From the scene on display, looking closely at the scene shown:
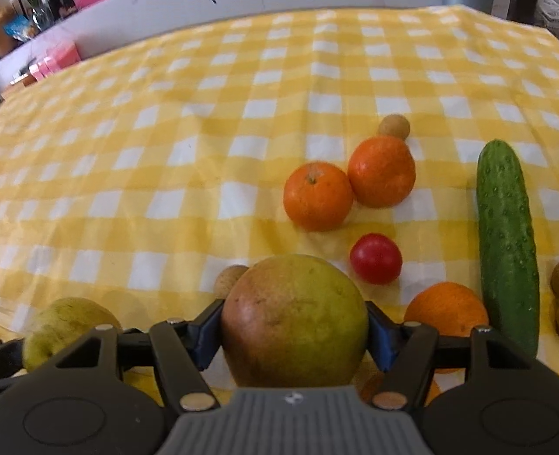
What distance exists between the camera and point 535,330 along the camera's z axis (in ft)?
0.410

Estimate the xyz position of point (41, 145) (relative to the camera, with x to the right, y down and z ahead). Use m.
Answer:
(-0.319, -0.108, 0.343)

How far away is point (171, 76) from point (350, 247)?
0.305 metres

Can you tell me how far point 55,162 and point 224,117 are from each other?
0.698ft

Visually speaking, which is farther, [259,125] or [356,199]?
[259,125]

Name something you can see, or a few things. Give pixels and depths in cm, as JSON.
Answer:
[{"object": "longan", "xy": [394, 127], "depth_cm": 23.3}, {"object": "yellow checked tablecloth", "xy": [168, 154], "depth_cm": 27.5}, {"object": "cucumber", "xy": [506, 246], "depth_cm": 15.0}, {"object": "red-green pear", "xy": [295, 320], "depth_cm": 10.0}]

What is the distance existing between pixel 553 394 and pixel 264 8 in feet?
5.554

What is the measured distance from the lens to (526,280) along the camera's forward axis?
13.6 cm

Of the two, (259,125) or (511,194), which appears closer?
(511,194)

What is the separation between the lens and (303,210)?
19.3cm

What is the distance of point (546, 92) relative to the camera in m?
0.262

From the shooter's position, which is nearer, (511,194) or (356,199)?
(511,194)

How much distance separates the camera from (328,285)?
0.110 metres

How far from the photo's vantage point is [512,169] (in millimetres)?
171

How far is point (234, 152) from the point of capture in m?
0.258

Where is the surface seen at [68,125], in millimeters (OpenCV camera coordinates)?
(-279, -133, 352)

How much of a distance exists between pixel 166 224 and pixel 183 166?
0.186ft

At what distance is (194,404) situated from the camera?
5.6 cm
